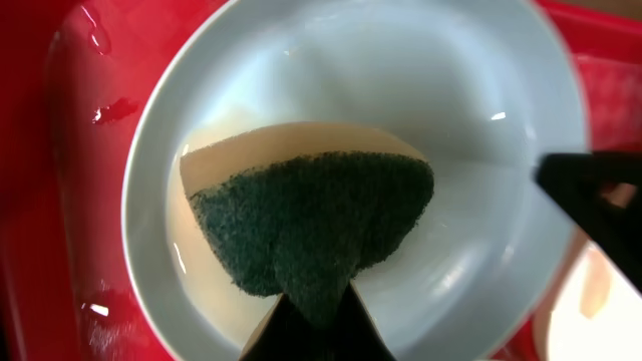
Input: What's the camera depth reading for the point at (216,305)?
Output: 138 millimeters
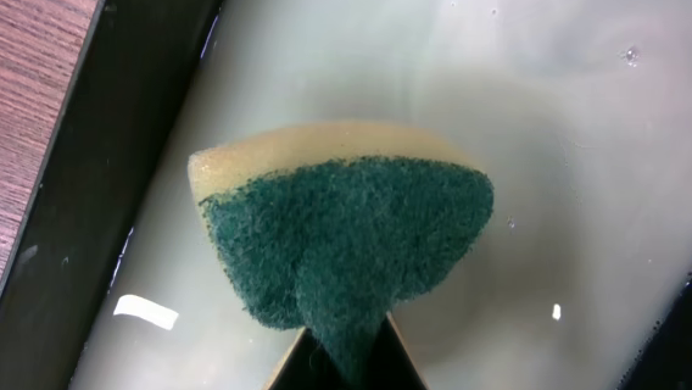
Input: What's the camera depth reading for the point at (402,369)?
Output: 65 millimeters
